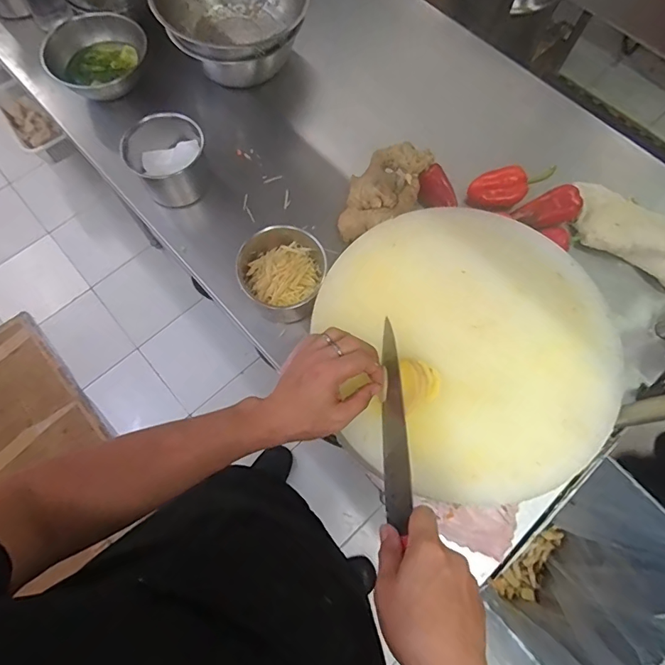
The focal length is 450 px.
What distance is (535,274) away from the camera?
0.562 meters

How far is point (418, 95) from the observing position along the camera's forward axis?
1.016 meters

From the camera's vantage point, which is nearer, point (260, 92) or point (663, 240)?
point (663, 240)

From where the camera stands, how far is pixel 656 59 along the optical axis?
1746mm

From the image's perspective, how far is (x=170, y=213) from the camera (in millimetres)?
717

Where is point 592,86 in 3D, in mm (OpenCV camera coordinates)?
(1071, -1020, 1845)

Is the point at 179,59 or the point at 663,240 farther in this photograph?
the point at 179,59

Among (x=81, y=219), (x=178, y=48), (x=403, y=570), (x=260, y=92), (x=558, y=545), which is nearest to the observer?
(x=403, y=570)

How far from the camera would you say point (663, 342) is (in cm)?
65.5

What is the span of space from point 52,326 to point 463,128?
1429mm

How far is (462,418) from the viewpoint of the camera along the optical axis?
50.8cm

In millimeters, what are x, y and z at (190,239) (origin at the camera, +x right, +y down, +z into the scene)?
(-243, -160, 753)

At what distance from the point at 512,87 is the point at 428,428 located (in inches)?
33.66

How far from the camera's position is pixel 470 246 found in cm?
57.8

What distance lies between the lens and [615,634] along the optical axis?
0.805 metres

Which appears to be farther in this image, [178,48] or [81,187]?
[81,187]

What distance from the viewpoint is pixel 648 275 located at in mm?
687

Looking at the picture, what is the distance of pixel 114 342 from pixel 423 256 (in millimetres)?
1372

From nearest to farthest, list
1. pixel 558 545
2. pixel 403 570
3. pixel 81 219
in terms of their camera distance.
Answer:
pixel 403 570 < pixel 558 545 < pixel 81 219

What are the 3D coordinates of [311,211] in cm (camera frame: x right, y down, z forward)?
(-3.6, -20.4, 74.0)

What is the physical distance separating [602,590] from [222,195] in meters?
1.000

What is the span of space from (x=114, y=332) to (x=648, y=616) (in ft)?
5.277

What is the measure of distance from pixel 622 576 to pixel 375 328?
0.738 meters
